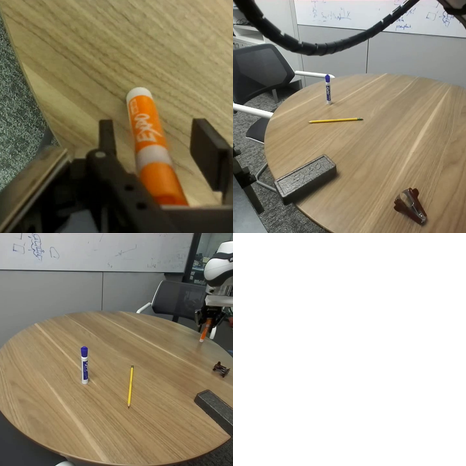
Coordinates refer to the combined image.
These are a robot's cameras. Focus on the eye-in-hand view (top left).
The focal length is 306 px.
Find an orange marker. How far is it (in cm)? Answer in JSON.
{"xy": [146, 123], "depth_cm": 17.1}
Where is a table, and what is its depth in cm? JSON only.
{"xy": [211, 61], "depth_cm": 19.8}
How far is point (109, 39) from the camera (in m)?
0.197
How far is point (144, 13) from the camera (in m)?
0.190
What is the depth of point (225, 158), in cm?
13.3
